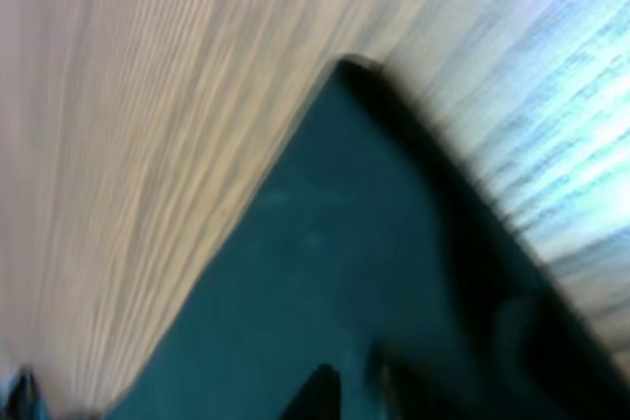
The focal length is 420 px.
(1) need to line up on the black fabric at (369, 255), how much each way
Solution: 0.003 m right / 0.018 m up
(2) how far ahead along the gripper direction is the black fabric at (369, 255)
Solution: 0.029 m
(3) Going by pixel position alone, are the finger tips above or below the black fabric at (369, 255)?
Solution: below
